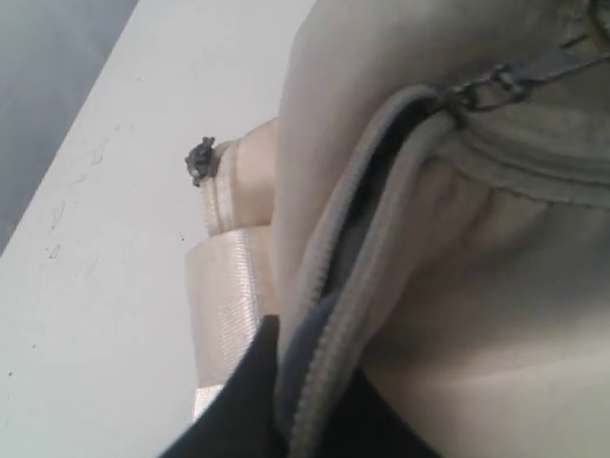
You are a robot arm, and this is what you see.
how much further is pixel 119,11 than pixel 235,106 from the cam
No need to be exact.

around 11 centimeters

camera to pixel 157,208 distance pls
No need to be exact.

around 41 centimeters

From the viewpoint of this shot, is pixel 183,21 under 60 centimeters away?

yes

